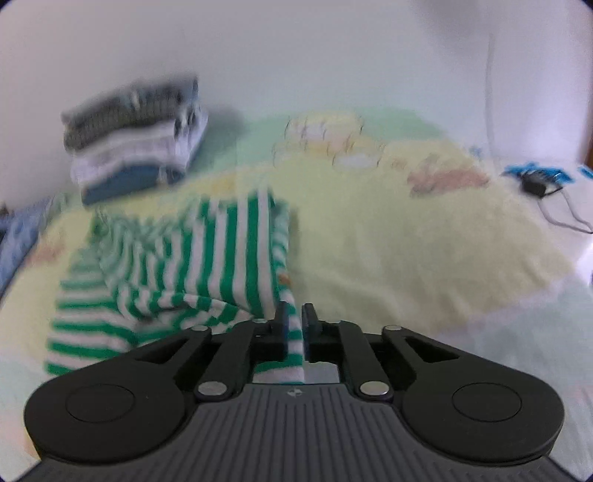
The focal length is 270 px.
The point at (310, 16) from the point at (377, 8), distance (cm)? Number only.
14.6

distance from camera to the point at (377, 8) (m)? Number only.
0.406

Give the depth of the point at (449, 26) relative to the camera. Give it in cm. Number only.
41.5

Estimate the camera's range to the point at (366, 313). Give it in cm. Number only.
19.4

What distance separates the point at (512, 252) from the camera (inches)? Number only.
8.3

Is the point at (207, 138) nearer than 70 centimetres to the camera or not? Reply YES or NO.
YES

